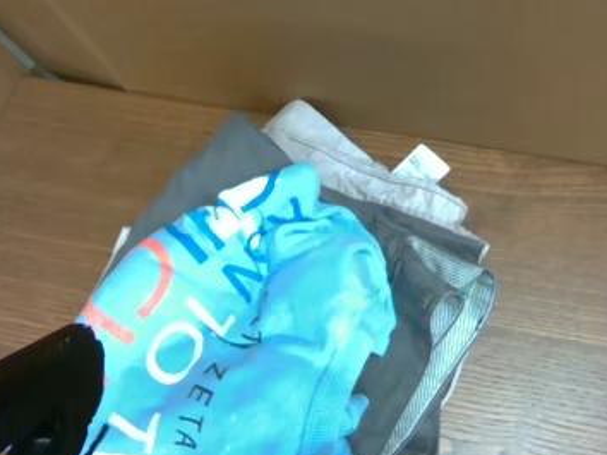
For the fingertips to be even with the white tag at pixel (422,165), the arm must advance 0.40 m.
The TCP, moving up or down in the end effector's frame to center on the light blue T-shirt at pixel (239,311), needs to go 0.18 m down.
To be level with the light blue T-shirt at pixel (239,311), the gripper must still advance 0.21 m.
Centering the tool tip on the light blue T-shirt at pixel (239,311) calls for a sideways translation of 0.08 m to the left.
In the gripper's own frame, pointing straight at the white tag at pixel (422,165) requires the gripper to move down.
